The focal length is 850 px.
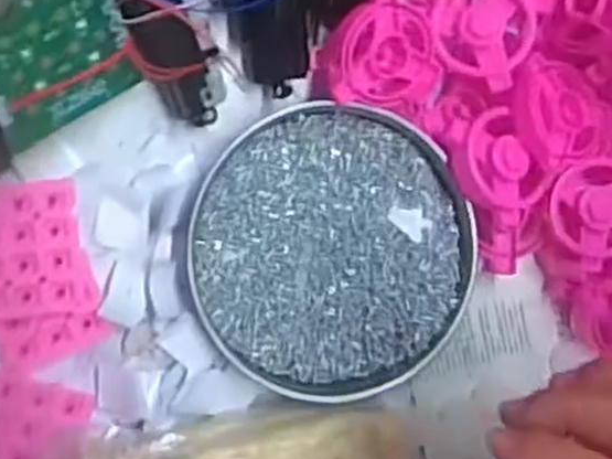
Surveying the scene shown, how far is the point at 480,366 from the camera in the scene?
0.450 metres

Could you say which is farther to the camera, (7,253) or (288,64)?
(288,64)

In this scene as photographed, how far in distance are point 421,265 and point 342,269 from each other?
0.124ft

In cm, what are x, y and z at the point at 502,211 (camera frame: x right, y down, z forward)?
(9.0, -0.9, 41.2)

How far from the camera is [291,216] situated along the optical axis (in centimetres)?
41.5

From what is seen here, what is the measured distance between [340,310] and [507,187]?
9.8cm

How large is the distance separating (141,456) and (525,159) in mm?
223

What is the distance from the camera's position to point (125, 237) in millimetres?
393

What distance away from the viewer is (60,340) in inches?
15.19

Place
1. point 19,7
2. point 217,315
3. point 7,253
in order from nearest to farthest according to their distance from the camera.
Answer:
point 19,7
point 7,253
point 217,315

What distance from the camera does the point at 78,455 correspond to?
1.265 feet

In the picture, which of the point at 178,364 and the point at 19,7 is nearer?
the point at 19,7

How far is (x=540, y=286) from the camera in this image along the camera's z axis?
1.494 feet

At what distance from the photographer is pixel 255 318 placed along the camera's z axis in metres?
0.413

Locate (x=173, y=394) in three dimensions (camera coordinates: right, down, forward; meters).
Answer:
(-0.062, 0.076, 0.398)

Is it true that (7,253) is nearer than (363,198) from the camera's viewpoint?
Yes

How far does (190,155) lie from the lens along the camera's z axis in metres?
0.400

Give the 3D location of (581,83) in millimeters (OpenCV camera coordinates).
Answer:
(130, -70, 418)

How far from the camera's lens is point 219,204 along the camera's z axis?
1.324 ft

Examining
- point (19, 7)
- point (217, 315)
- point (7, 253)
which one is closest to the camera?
point (19, 7)

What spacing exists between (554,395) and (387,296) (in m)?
0.133

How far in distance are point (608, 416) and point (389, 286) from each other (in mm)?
149

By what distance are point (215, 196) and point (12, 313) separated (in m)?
0.107
